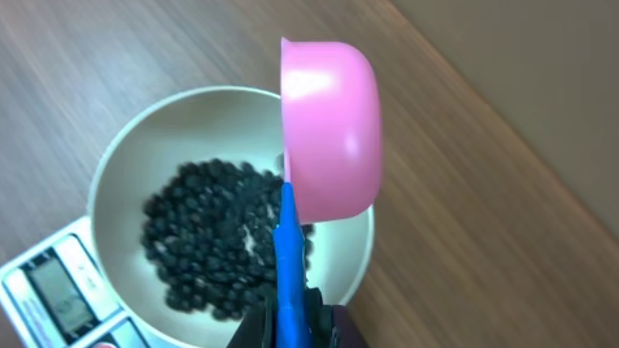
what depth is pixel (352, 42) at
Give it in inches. It's about 18.1 inches away.
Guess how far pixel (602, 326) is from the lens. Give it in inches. The depth is 15.5 inches.
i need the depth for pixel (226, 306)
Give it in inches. Looks like 10.9 inches.
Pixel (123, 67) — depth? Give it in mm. I'd say 383 millimetres.
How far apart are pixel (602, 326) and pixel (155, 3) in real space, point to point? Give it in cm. I'd say 52.9 centimetres.
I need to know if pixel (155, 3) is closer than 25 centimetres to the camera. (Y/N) N
